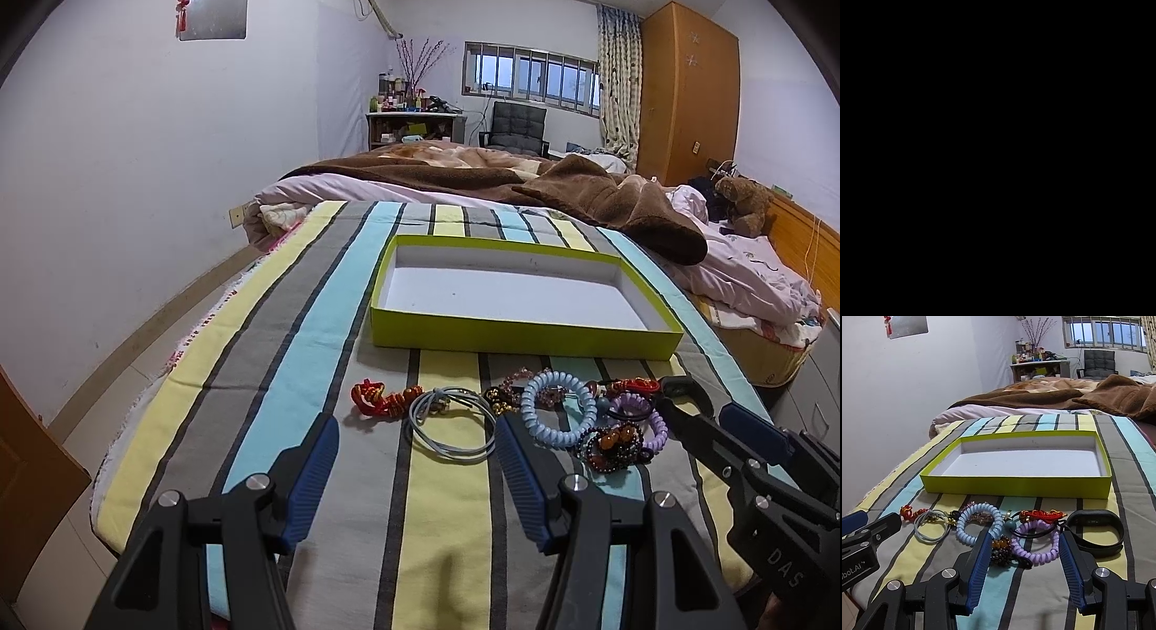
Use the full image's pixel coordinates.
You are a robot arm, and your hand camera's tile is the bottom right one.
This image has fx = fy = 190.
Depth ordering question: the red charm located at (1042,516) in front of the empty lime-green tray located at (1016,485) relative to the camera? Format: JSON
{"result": true}
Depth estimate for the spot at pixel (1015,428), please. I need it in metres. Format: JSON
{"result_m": 0.477}
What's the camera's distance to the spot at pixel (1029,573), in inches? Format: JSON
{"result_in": 6.0}
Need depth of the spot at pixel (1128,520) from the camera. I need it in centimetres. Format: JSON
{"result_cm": 17.3}
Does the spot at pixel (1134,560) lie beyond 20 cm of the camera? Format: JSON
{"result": false}
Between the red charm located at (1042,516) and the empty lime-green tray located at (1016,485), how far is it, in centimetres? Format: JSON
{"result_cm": 6.6}
